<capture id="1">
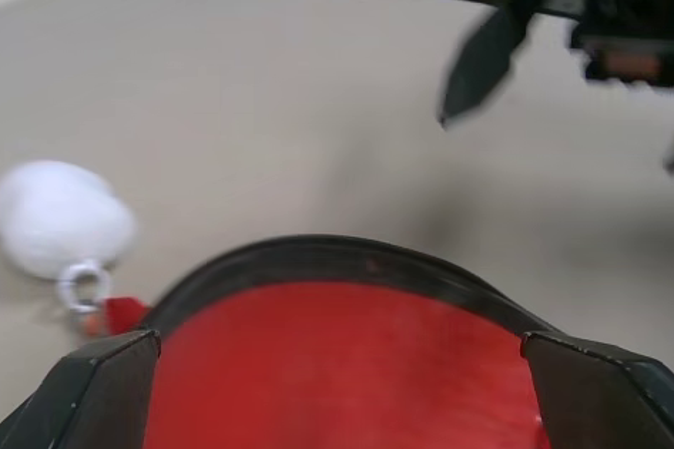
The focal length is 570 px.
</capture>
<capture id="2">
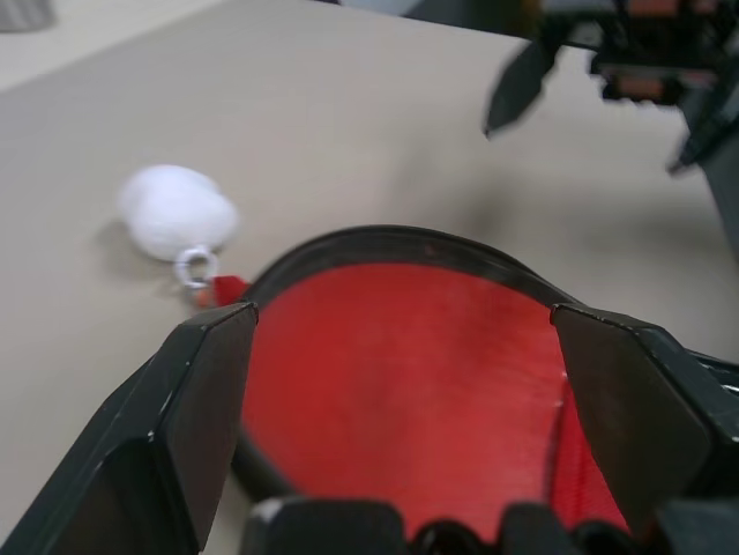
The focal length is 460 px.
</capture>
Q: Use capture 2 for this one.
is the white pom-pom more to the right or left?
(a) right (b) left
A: (b)
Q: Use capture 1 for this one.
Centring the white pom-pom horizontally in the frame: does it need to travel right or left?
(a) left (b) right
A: (b)
